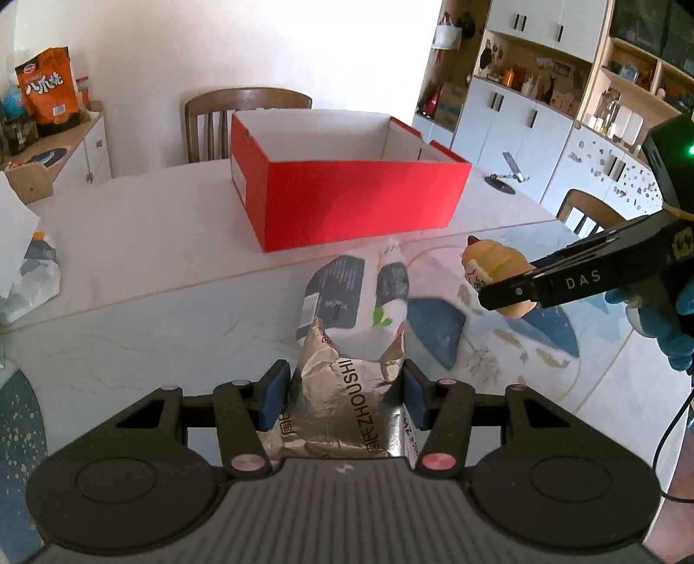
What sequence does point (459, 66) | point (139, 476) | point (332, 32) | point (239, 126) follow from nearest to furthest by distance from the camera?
point (139, 476)
point (239, 126)
point (332, 32)
point (459, 66)

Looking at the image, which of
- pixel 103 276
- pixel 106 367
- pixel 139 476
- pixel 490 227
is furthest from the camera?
pixel 490 227

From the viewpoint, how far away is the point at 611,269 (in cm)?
15.4

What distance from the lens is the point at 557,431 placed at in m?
0.061

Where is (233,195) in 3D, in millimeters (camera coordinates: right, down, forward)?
(-162, -132, 420)

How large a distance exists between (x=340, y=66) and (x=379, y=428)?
1.128 m

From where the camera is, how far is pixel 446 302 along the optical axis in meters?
0.338

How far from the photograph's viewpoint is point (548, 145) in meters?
1.780

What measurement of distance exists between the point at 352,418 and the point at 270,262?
24.8 cm

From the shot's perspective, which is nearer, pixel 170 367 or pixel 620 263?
pixel 620 263

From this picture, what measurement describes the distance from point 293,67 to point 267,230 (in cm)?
88.7

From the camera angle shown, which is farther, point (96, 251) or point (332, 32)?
point (332, 32)

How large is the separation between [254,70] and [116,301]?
95.6cm

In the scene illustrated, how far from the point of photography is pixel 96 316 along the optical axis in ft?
0.783

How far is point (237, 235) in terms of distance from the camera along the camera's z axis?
359 millimetres

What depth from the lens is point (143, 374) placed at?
0.214 m

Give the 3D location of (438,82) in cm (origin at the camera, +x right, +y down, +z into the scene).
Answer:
(75.8, -175.7, 226.2)

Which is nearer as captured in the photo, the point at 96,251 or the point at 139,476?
the point at 139,476

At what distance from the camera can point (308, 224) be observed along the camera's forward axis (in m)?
0.344

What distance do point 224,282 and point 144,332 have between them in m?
0.094

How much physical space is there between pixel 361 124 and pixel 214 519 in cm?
56.5

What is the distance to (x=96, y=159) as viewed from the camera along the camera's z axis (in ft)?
2.189

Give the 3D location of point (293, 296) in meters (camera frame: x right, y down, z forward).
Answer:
(-0.053, 0.007, 0.306)
